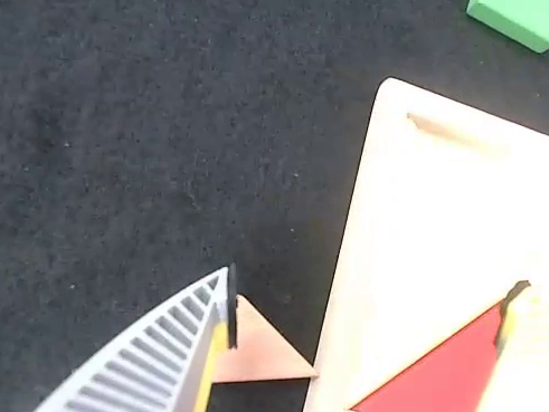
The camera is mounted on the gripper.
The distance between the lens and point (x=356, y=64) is 180 mm.
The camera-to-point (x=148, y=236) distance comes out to 154 mm.
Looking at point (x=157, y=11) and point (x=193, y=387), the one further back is point (x=157, y=11).
